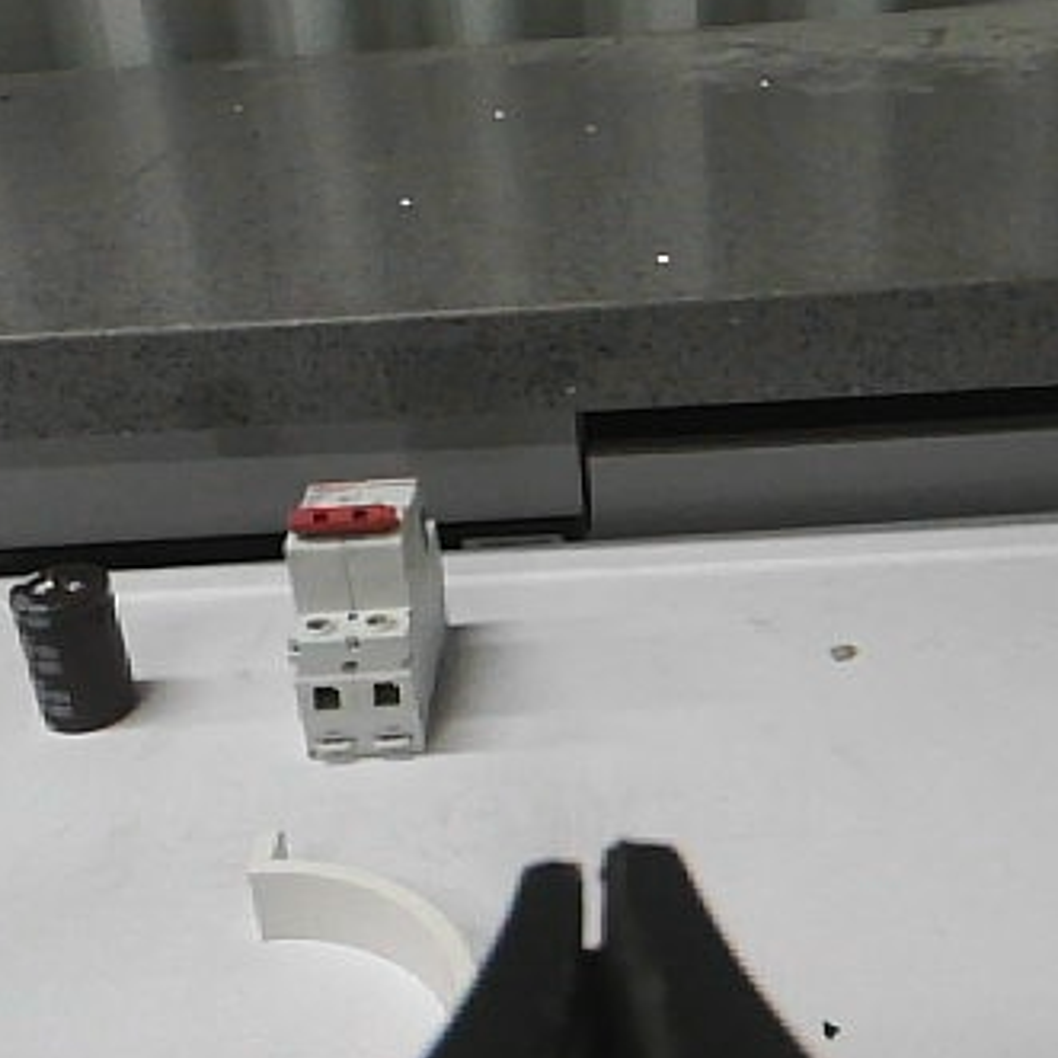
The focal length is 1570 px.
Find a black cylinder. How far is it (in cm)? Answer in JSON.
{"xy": [65, 612], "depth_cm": 48.3}
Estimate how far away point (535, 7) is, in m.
1.03
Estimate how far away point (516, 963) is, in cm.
9.5
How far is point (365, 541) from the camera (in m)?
0.46
